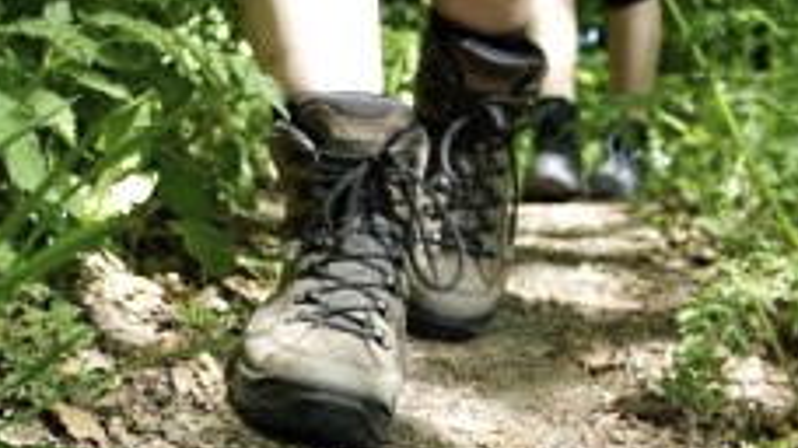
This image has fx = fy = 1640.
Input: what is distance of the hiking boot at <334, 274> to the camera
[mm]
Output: 951 millimetres from the camera.
